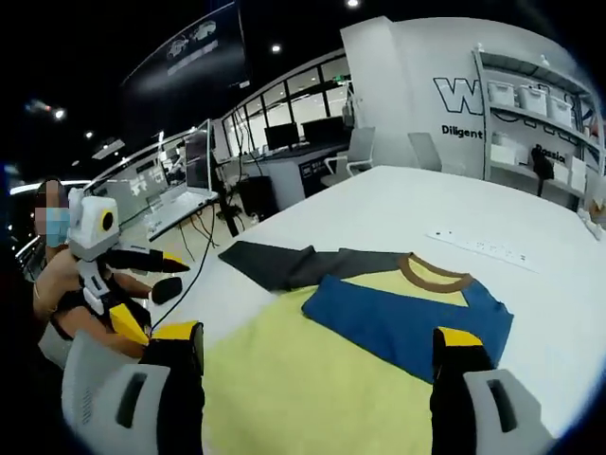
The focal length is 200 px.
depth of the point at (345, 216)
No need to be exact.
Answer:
55 centimetres
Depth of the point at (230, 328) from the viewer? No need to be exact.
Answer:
28 centimetres
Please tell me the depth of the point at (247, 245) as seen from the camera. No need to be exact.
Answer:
51 centimetres
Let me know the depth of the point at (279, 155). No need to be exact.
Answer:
241 centimetres
